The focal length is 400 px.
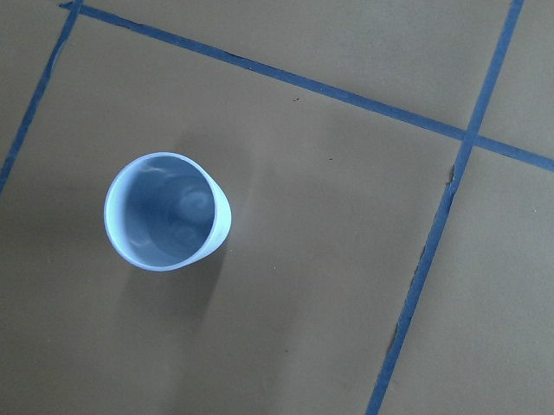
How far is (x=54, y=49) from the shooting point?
395 mm

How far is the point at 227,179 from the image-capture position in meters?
0.370

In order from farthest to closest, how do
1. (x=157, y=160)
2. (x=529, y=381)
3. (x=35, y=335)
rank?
1. (x=35, y=335)
2. (x=529, y=381)
3. (x=157, y=160)

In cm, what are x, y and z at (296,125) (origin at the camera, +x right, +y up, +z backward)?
(1.7, 7.4, -37.0)

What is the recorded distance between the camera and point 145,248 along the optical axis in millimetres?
302

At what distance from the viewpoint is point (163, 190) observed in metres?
0.338

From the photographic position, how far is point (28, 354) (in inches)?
14.55

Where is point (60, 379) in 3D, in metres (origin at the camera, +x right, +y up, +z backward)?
(-0.200, -0.160, -0.365)

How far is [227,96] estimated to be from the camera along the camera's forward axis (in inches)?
14.85

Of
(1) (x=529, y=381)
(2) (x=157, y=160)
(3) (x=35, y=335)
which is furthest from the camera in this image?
(3) (x=35, y=335)

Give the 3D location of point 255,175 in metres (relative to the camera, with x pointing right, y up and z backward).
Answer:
(-0.020, 0.028, -0.369)

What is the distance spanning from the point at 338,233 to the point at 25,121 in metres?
0.321

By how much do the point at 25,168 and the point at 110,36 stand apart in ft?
0.499

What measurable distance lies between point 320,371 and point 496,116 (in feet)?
0.901

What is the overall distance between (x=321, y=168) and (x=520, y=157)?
0.175m

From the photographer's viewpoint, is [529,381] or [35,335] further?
[35,335]

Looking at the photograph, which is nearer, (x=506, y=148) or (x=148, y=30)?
(x=506, y=148)

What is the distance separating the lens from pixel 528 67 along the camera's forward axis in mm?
358

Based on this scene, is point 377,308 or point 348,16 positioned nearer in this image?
point 377,308

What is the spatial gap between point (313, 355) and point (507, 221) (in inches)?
8.10

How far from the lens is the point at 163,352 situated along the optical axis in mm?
361

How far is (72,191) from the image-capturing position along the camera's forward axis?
1.248 ft

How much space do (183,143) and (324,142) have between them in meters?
0.131
